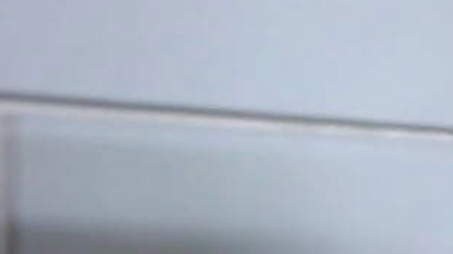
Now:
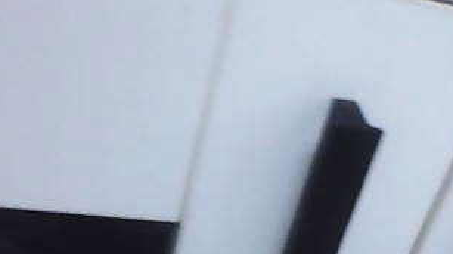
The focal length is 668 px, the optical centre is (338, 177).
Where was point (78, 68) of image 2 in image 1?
out of view
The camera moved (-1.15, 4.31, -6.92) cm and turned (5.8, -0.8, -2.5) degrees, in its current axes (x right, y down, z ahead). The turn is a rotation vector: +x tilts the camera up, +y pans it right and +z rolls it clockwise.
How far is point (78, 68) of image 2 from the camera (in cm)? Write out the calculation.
Same point in image 1: out of view, so can't triangulate
Estimated depth ≈ 14.0 cm
